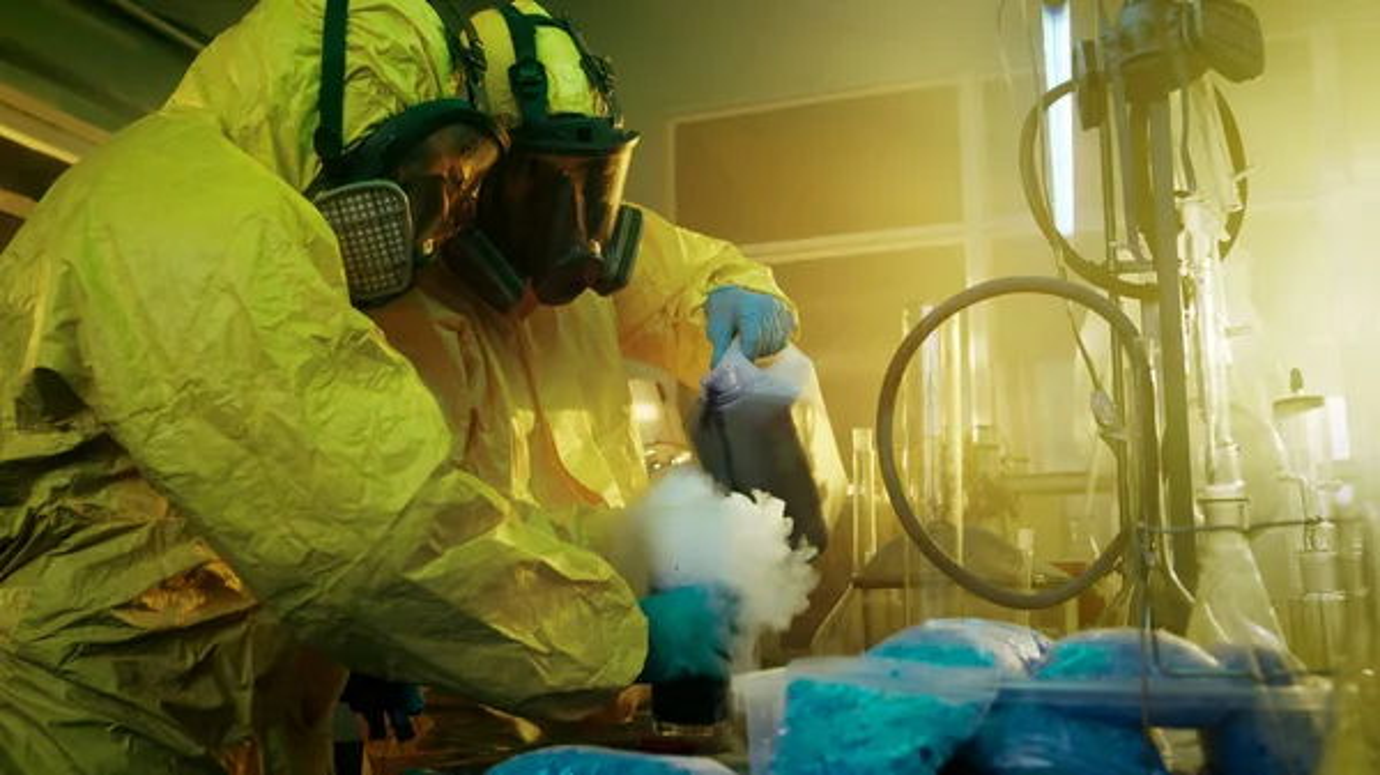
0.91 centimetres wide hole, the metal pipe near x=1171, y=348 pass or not No
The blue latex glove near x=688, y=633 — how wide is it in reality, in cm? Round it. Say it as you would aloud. Eleven centimetres
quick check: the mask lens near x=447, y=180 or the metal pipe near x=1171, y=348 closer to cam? The metal pipe
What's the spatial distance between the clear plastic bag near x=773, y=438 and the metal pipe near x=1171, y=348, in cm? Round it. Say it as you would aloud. Fifty-two centimetres
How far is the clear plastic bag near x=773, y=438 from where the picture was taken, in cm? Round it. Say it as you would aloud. Two hundred seven centimetres
